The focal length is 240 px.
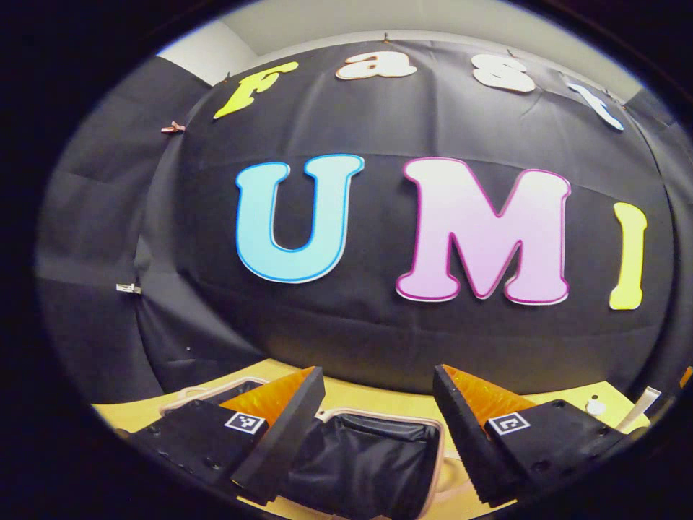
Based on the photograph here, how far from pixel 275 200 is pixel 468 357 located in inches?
22.83

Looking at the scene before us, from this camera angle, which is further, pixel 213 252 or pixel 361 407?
pixel 213 252

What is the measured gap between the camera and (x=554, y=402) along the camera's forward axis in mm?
48

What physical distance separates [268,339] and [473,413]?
2.188 ft

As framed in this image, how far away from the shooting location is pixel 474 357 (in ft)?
1.311

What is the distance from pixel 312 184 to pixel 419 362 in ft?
1.639

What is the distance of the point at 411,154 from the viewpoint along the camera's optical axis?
41.1 cm

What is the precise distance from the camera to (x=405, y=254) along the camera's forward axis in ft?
1.375

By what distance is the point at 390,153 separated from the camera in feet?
1.395

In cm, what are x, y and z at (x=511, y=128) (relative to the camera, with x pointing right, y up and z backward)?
(34.5, 34.0, -34.0)

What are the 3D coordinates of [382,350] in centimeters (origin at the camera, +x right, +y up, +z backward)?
(7.3, -22.7, -47.7)

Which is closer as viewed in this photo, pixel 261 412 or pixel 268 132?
pixel 261 412

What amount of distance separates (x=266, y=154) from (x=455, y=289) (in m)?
0.569

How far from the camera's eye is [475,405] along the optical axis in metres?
0.075

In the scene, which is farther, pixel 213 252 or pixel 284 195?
pixel 213 252

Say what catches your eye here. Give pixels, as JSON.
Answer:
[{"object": "tube", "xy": [647, 401]}]

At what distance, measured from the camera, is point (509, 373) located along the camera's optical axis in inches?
14.77

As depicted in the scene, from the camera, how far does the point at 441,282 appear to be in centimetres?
39.6
